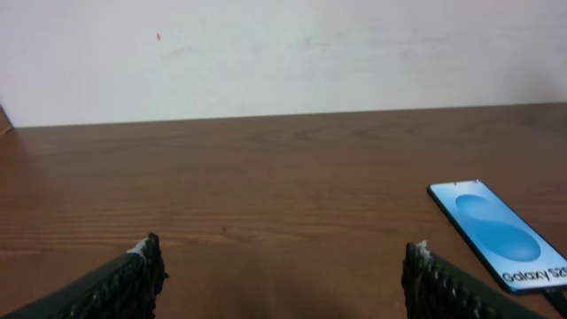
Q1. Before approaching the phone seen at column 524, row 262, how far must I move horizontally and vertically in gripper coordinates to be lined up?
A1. Right 23.0 cm; down 13.7 cm

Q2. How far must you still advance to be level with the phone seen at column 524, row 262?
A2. 13.2 cm

